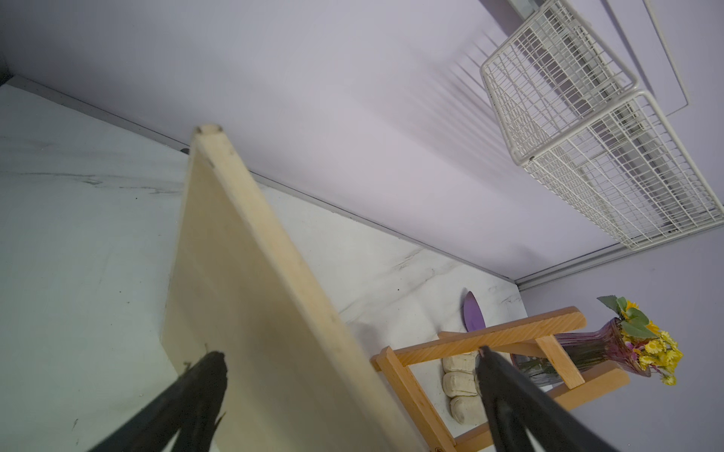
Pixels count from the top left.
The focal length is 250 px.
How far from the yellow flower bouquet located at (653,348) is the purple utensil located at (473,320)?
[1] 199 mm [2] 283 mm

2

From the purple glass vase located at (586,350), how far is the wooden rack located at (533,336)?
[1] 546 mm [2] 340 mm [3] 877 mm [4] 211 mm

2

